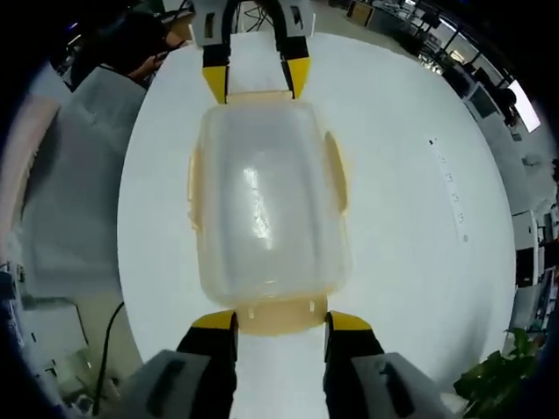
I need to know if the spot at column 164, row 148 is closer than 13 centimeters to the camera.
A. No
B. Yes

A.

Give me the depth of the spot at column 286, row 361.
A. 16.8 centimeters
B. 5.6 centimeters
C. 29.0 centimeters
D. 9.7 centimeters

A.

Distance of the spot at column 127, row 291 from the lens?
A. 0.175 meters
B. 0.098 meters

A.

